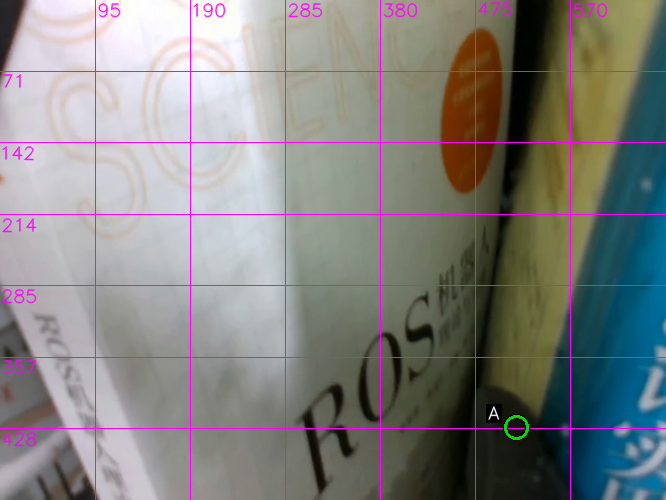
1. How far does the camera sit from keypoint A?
95 mm
